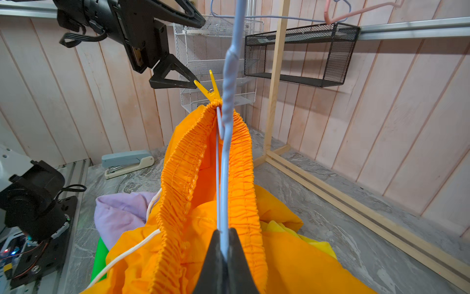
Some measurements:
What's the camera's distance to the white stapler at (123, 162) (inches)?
20.9 in
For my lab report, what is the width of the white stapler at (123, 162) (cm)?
6.5 cm
